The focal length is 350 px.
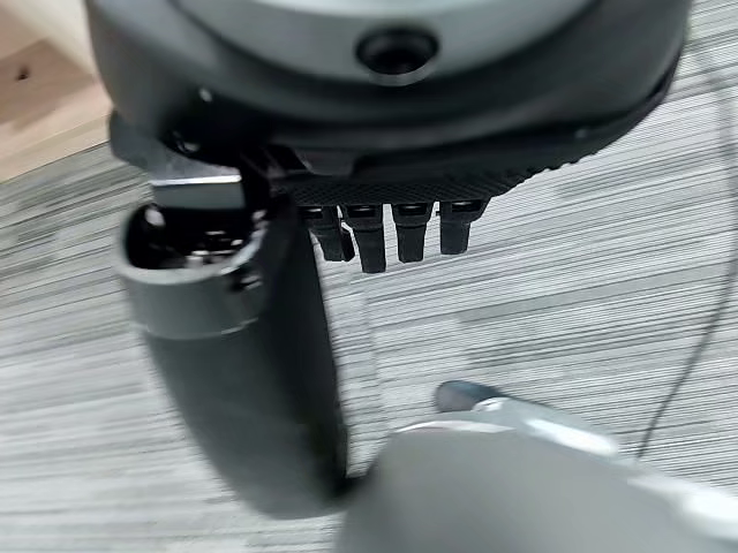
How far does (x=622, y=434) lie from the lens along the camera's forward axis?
508 millimetres

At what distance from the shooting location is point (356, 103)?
0.05m

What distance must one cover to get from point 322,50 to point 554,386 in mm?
598

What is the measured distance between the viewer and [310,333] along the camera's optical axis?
0.07 meters

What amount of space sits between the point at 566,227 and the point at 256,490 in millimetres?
599

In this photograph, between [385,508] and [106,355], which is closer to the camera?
[385,508]

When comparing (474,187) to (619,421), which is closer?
(474,187)

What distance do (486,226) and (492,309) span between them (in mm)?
141

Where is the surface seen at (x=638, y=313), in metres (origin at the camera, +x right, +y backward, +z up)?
(0.399, -0.516, -0.040)

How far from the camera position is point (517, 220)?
1.900 ft

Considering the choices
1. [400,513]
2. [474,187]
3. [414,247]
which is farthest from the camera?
[414,247]

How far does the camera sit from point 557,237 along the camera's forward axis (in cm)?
55.9

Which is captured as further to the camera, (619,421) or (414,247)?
(619,421)

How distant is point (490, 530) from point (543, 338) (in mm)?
490

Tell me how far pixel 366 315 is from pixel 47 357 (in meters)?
0.80

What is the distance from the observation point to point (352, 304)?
2.079ft

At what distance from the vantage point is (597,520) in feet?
0.36

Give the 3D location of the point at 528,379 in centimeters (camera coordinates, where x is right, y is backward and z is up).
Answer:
(25.1, -54.4, -14.4)

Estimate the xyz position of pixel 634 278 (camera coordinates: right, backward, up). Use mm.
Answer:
(400, -524, 13)

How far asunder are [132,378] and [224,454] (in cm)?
82.3

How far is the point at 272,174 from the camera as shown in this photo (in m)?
0.06

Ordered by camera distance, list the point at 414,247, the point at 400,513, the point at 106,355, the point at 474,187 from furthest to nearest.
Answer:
the point at 106,355, the point at 414,247, the point at 400,513, the point at 474,187

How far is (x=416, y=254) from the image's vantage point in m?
0.15
